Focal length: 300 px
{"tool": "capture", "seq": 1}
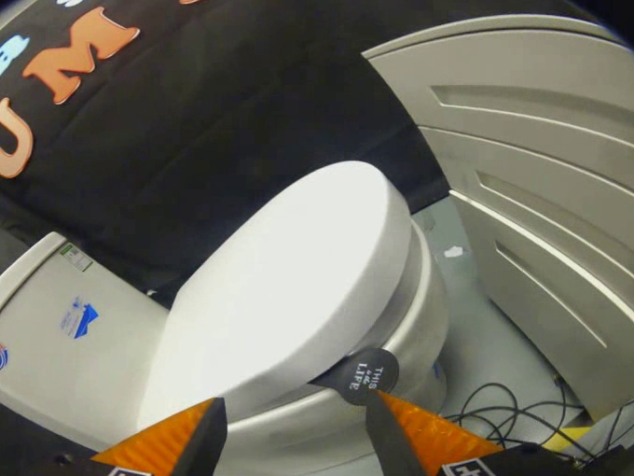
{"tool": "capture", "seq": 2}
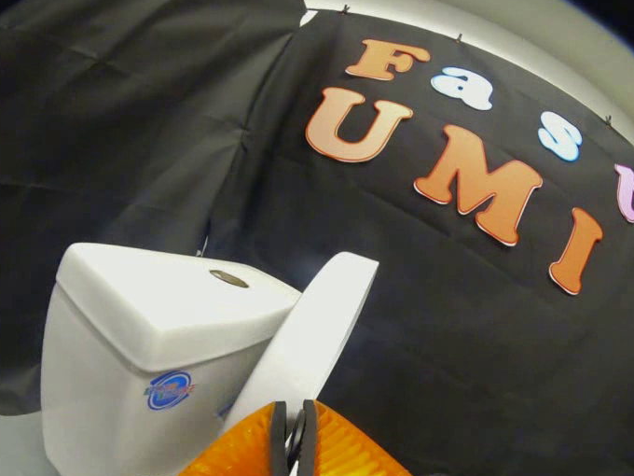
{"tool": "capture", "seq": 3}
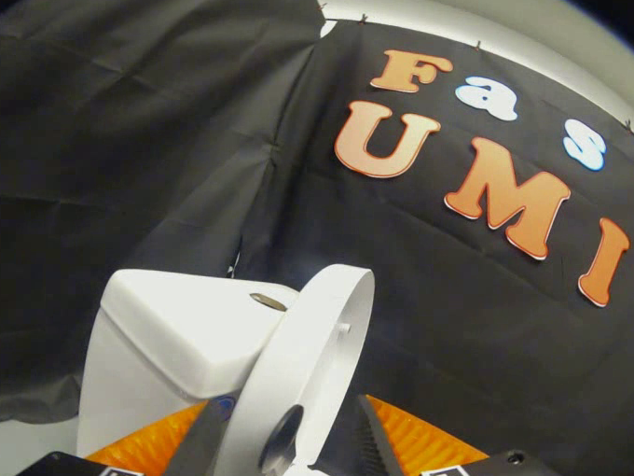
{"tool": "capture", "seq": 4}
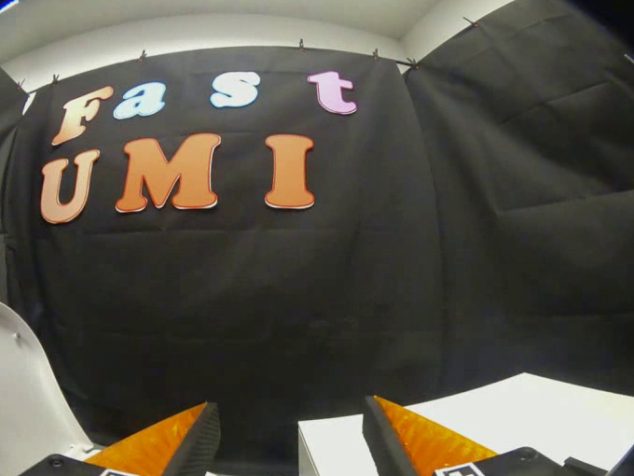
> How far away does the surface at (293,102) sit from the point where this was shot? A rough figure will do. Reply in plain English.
Estimated at 125 centimetres.
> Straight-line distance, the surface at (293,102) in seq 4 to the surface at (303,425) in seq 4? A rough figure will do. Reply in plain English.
Roughly 138 centimetres in a straight line.
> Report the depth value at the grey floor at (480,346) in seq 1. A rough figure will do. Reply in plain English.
50 centimetres.
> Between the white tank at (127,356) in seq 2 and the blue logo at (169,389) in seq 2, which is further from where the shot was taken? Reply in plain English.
the blue logo
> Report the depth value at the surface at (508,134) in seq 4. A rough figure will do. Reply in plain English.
89 centimetres, roughly.
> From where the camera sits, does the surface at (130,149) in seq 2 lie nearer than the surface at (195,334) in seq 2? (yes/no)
no
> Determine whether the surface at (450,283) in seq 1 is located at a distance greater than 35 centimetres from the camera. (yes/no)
yes
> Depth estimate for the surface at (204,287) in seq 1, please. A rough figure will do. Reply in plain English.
Estimated at 42 centimetres.
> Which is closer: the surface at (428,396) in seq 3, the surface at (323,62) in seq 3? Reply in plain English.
The surface at (428,396) in seq 3 is closer to the camera.
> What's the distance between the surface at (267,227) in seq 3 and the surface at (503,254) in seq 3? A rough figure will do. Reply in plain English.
They're about 98 centimetres apart.
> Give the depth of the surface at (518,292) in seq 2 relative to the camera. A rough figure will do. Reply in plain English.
Roughly 90 centimetres.
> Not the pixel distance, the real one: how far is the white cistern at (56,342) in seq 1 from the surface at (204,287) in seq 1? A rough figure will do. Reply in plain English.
It comes to 26 centimetres.
